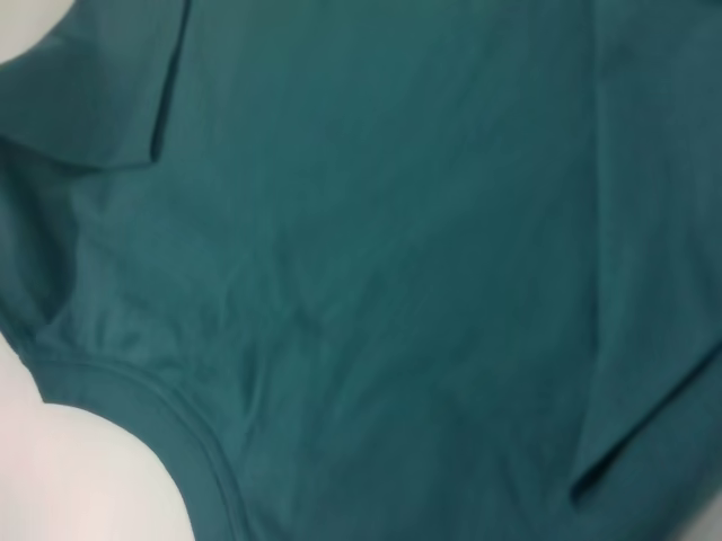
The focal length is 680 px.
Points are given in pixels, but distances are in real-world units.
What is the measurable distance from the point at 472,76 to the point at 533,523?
0.545 feet

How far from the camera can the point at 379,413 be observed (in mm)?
249

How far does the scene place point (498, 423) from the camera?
225 millimetres

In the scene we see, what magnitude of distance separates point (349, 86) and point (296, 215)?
0.209 feet

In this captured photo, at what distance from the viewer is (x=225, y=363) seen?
300mm

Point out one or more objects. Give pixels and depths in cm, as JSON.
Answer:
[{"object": "curved collar hem", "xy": [169, 417], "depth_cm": 31.3}]

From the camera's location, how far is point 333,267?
28.3 cm

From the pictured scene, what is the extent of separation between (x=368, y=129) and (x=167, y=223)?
0.126m

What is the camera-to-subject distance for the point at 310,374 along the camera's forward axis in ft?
0.889

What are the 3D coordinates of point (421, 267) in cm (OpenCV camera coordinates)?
(2.0, -0.2, 25.7)

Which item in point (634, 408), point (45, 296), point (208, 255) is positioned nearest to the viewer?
point (634, 408)

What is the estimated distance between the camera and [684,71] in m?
0.218

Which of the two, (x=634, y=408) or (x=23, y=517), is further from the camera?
(x=23, y=517)

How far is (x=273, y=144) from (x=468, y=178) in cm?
11.2

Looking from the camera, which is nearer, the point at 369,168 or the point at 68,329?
the point at 369,168

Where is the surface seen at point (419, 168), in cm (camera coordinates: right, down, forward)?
(2.0, -4.2, 27.2)

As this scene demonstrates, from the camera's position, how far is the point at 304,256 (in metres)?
0.295

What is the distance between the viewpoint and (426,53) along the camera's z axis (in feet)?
0.945
